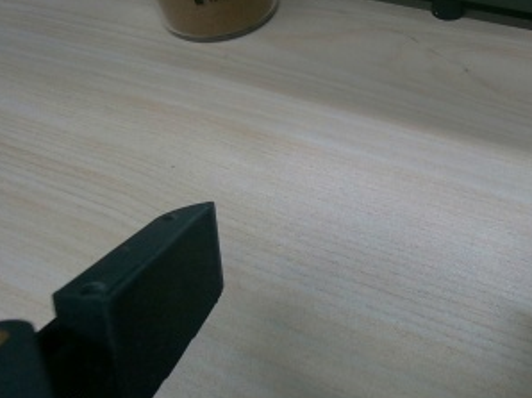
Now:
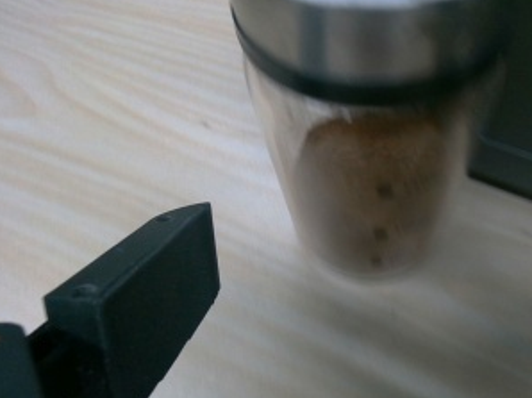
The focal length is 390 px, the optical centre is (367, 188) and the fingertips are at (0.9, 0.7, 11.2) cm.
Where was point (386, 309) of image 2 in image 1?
[220, 54]
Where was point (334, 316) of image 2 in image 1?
[174, 59]
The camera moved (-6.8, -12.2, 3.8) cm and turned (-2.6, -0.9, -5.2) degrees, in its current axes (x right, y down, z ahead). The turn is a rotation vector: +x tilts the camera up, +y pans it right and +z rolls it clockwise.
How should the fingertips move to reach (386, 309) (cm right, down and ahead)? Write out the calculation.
In image 1: (220, 54)
Lens distortion: small
Without the rotation = (220, 54) rotated by (2.6, 0.9, 5.2) degrees = (238, 22)
Shift in y = 22 - 309 = -287 px
Pixels from centre = 22 - 188 = -166 px
Depth = (focal length × move down - pixels from centre × move ahead) / shift = (390 × (-12.2) - (-166) × 3.8) / (-287) = (-4758 - (-630.8)) / (-287) = -4127.2 / (-287) = 14.4 cm
Right of the camera = (x - centre x) × depth / focal length = (386 - 367) × 14.4 / 390 = 0.7 cm
Down from the camera = (y - centre y) × depth / focal length = (309 - 188) × 14.4 / 390 = 4.5 cm
From the fingertips = (right, down, depth) - fingertips = (0.7, 4.5, 14.4) - (0.9, 0.7, 11.2) = (-0.2, 3.8, 3.2) cm
If I closed now, would that point be between the fingertips? no
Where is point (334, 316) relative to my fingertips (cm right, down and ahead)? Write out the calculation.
In image 1: (174, 59)
Lens distortion: small
Without the rotation = (174, 59) rotated by (2.6, 0.9, 5.2) degrees = (192, 23)
Shift in y = 23 - 316 = -293 px
Pixels from centre = 23 - 188 = -165 px
Depth = (focal length × move down - pixels from centre × move ahead) / shift = (390 × (-12.2) - (-165) × 3.8) / (-293) = (-4758 - (-627)) / (-293) = -4131 / (-293) = 14.1 cm
Right of the camera = (x - centre x) × depth / focal length = (334 - 367) × 14.1 / 390 = -1.2 cm
Down from the camera = (y - centre y) × depth / focal length = (316 - 188) × 14.1 / 390 = 4.6 cm
From the fingertips = (right, down, depth) - fingertips = (-1.2, 4.6, 14.1) - (0.9, 0.7, 11.2) = (-2.1, 3.9, 2.9) cm
If I closed now, would that point be between the fingertips? no
